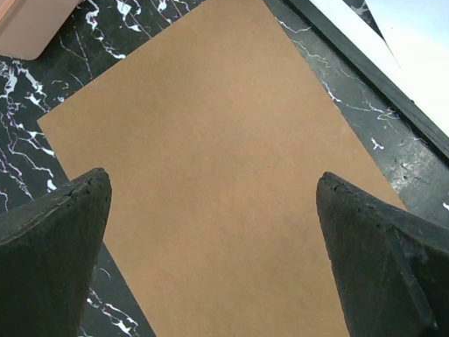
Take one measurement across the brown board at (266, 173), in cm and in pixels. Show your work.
Real size: about 30.1 cm
Opposite edges: (122, 272), (345, 120)
Size in the image = sqrt((345 - 122)^2 + (272 - 120)^2) = 270 px
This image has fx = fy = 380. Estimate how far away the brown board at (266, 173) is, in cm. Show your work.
Depth = focal length * real size / size in the image = 380 * 30.1 / 270 = 42.4 cm
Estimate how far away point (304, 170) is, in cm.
40.3
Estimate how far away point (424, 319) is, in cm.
7.1
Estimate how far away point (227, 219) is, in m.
0.415
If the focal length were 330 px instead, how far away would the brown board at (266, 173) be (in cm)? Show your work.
Depth = focal length * real size / size in the image = 330 * 30.1 / 270 = 36.8 cm
